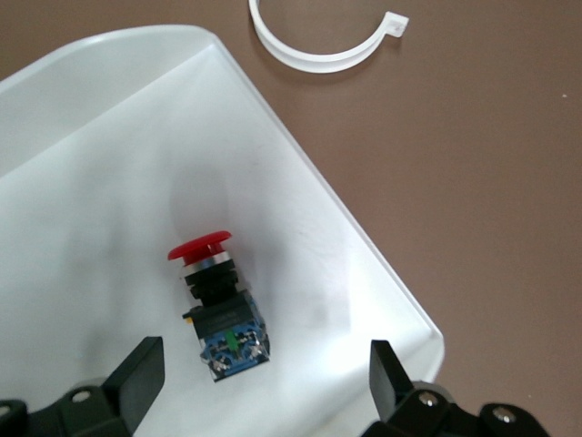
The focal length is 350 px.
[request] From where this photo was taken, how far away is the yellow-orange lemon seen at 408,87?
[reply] Not in this picture.
